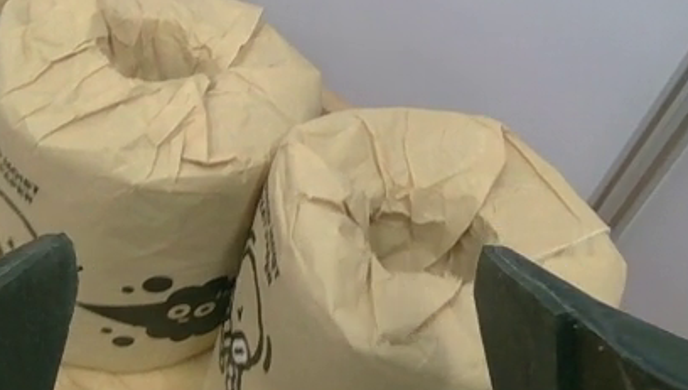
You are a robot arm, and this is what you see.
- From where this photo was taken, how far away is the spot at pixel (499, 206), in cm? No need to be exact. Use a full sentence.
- Seen from the camera, the spot at pixel (499, 206) lies at a depth of 22 cm.
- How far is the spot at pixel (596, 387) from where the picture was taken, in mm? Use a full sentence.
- The z-distance from the camera to the spot at pixel (596, 387) is 92 mm.
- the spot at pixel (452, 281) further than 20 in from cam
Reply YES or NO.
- NO
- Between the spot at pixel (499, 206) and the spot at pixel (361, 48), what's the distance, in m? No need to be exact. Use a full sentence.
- Taking depth into account, the spot at pixel (499, 206) and the spot at pixel (361, 48) are 0.38 m apart.
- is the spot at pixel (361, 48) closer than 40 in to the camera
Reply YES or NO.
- YES
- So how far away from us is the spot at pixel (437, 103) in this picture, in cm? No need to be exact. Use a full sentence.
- Measured from the camera, the spot at pixel (437, 103) is 61 cm away.
